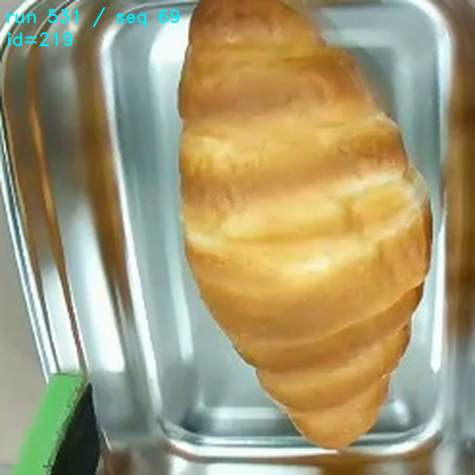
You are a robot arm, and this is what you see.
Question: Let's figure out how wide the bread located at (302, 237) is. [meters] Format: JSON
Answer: {"result_m": 0.066}

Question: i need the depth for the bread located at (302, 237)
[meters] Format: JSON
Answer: {"result_m": 0.170}

